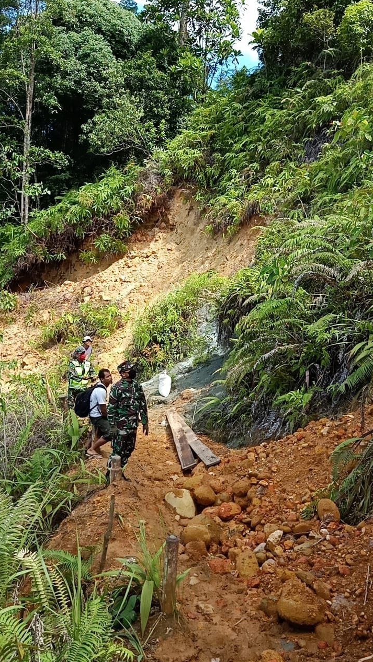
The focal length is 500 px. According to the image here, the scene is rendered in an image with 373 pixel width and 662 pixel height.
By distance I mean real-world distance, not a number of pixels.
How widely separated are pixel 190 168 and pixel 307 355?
8.88 meters

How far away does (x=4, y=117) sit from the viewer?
602 inches

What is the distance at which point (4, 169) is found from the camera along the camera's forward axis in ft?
48.9

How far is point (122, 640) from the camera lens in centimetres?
327

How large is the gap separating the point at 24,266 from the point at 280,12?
984cm

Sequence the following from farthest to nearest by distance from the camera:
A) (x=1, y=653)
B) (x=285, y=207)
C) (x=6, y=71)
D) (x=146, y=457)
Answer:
1. (x=6, y=71)
2. (x=285, y=207)
3. (x=146, y=457)
4. (x=1, y=653)

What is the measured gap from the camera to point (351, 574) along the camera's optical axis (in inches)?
136

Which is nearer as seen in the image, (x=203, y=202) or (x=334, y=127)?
(x=334, y=127)

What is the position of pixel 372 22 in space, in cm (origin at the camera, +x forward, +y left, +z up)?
(1076, -397, 659)

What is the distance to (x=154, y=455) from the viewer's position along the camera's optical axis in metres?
6.35

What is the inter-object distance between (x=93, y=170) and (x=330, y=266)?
40.8 ft

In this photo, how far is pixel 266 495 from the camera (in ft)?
15.9

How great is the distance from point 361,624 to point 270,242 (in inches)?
262

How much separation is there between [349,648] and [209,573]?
1303 millimetres

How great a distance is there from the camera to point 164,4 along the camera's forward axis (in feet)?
55.8

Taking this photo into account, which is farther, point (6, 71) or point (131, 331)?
point (6, 71)

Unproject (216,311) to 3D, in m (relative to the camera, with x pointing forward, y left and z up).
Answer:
(8.89, -0.53, 0.35)

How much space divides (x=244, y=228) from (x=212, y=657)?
9.26m

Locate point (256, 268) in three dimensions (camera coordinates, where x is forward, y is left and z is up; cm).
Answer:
(850, -118, 106)

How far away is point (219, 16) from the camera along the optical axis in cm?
1676

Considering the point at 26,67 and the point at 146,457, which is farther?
the point at 26,67

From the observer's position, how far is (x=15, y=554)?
384 centimetres

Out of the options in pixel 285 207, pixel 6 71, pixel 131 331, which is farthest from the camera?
pixel 6 71
